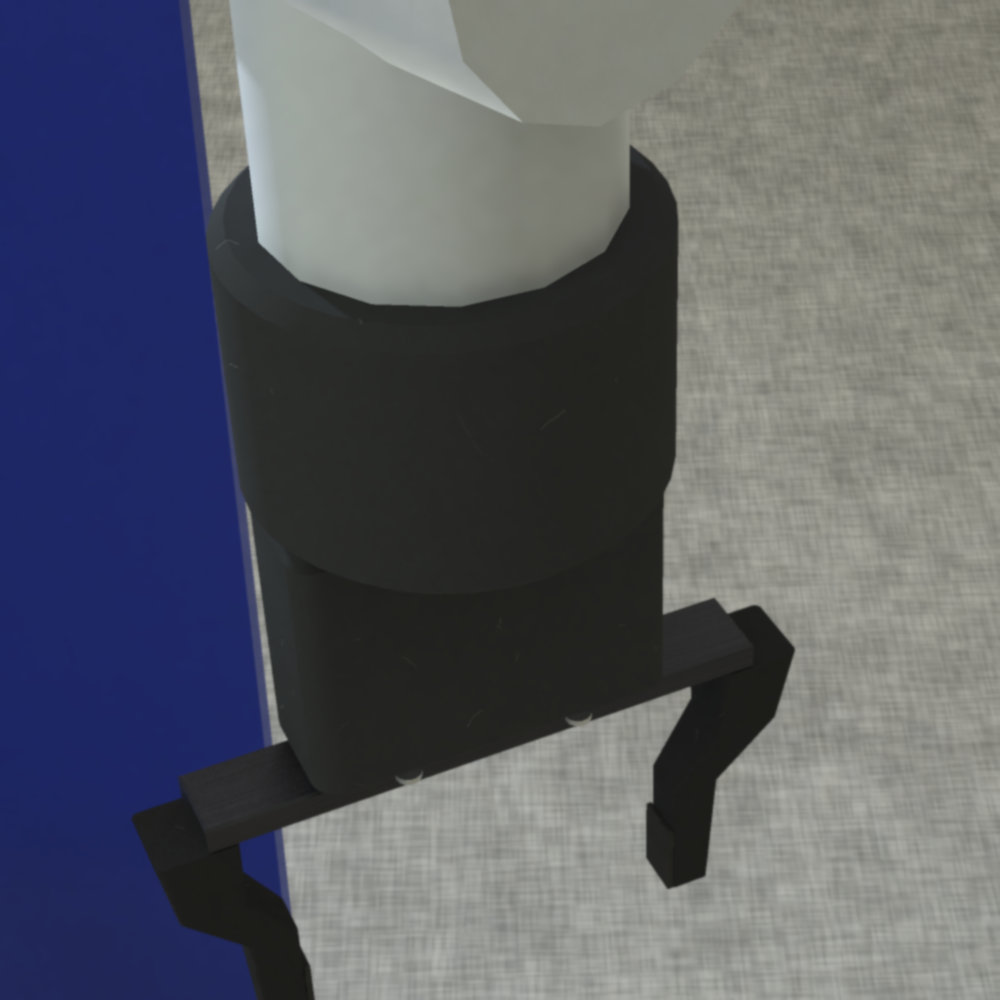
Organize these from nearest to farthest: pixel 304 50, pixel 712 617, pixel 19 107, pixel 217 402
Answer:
pixel 304 50, pixel 712 617, pixel 19 107, pixel 217 402

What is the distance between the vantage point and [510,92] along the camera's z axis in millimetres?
299

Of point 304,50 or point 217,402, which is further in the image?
point 217,402

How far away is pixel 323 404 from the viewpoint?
348mm

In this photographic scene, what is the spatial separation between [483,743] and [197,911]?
0.199ft

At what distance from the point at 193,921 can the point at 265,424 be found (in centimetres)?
11.0

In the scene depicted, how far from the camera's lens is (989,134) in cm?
297.3

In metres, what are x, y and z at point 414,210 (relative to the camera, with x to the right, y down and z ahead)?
(-0.012, -0.041, 0.331)

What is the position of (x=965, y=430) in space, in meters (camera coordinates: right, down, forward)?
(0.499, -0.075, 2.489)

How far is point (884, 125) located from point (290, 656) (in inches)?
106.32

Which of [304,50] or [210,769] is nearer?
[304,50]

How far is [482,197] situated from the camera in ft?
1.084

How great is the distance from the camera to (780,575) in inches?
90.93

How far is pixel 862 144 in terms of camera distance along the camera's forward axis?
2.960 metres

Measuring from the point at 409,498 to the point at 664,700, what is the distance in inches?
72.33

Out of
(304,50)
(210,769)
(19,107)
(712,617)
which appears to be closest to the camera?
(304,50)

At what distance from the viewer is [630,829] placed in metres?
2.047

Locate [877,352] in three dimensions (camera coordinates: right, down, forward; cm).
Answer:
(42.4, -16.6, 260.4)

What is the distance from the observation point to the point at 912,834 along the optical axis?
2.036m

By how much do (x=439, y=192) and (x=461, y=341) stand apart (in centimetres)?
2.2

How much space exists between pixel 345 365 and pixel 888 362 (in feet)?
7.537

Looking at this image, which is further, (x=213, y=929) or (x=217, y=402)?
(x=217, y=402)

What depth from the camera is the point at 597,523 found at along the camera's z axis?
367mm
